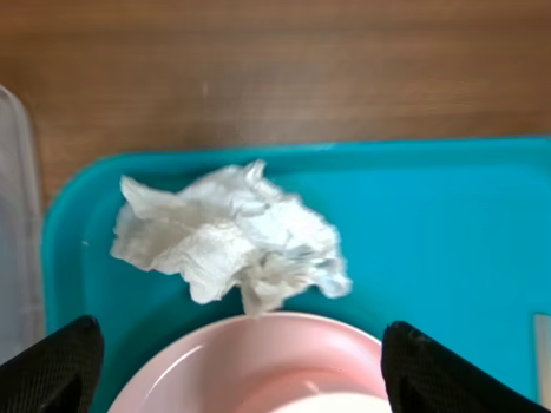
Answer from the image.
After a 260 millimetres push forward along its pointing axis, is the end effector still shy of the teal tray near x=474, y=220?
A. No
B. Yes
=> A
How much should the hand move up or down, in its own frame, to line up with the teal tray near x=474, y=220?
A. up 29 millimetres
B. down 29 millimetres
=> B
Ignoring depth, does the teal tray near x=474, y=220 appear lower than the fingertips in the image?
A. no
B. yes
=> A
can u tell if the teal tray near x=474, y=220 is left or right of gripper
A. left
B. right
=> B
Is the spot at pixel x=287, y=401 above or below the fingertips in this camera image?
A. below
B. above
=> A
